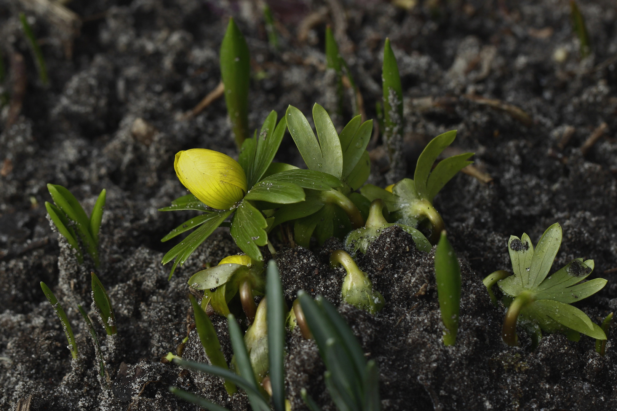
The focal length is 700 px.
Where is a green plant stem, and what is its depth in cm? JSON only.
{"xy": [35, 50], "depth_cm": 24.2}
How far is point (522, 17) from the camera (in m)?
0.293
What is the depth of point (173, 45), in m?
0.267
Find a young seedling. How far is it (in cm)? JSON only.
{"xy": [238, 192], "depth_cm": 16.9}
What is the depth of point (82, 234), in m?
0.190
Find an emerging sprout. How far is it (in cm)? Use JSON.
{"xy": [235, 79], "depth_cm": 20.5}
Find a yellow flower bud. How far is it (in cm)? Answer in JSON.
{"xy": [211, 177], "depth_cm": 16.4}
